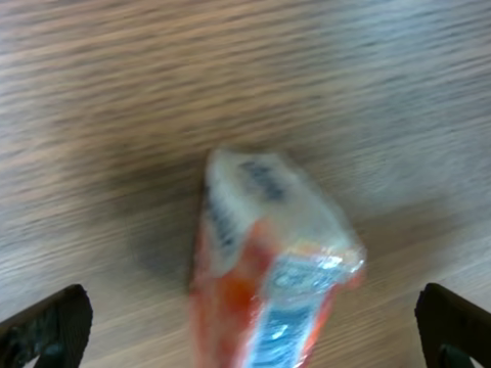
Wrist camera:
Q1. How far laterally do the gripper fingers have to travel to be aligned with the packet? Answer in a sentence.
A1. Measured sideways from the fingers, the position of the packet is 0.6 centimeters to the right.

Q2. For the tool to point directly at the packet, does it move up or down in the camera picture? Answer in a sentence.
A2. In the wrist camera frame, the gripper points at the packet by going up.

